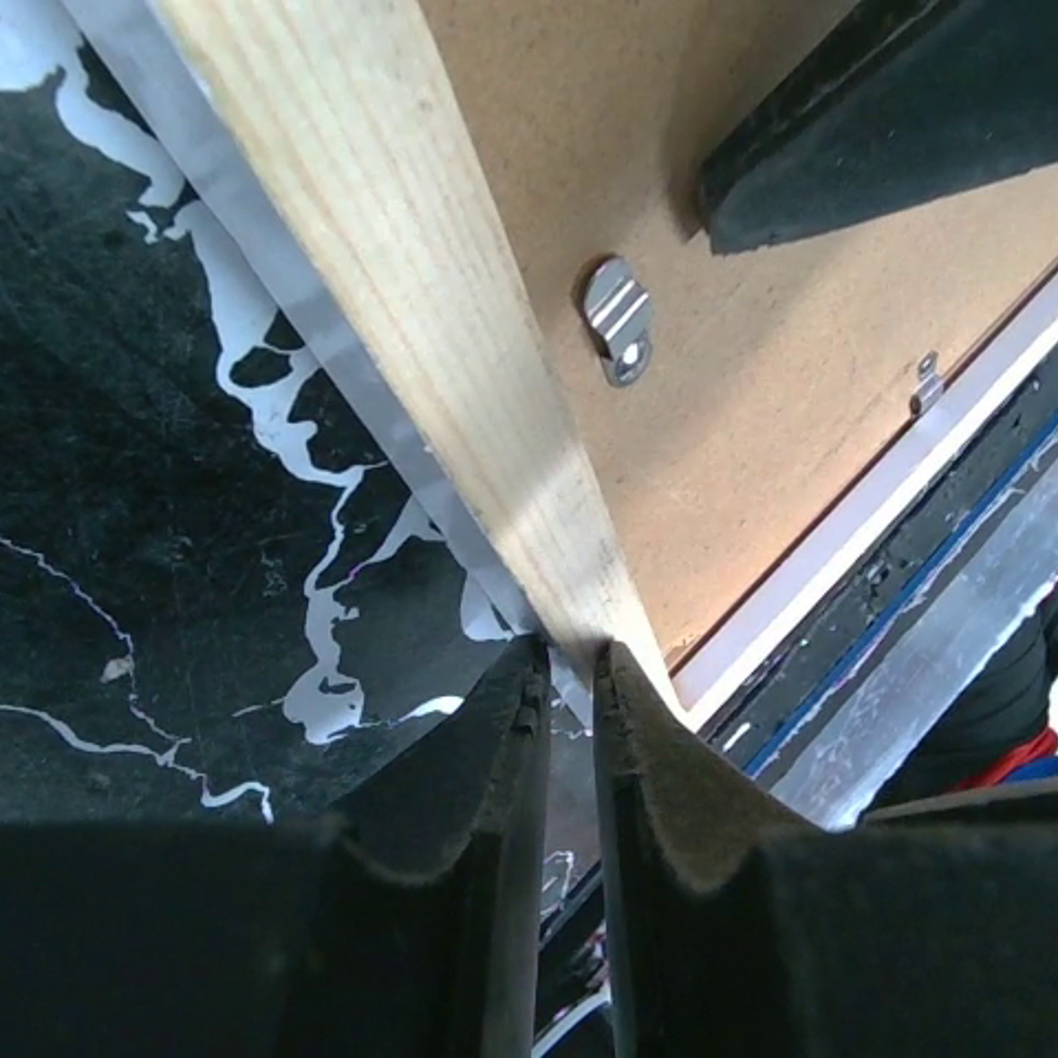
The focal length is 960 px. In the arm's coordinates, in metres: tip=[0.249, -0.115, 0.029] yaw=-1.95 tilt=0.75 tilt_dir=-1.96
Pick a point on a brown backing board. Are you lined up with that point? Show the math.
Brown backing board: pixel (607, 87)
Going straight down, the gripper lands at: (510, 601)
Gap right in the image ≈ 0.012 m
Gap up in the image ≈ 0.082 m
Image right, in the arm's axes = (cos(yaw), sin(yaw)) = (cos(-1.95), sin(-1.95)) = (-0.370, -0.929)
Image up, in the arm's axes = (-sin(yaw), cos(yaw)) = (0.929, -0.370)
Move = gap right · image right + gap up · image up = 0.012 · (-0.370, -0.929) + 0.082 · (0.929, -0.370) = (0.072, -0.041) m
New position = tip + move = (0.249, -0.115) + (0.072, -0.041) = (0.321, -0.156) m
Length of the move = √(0.072² + (-0.041)²) = 0.083 m
Lined up (within 0.02 m)? 0.083 ≥ 0.02, so no
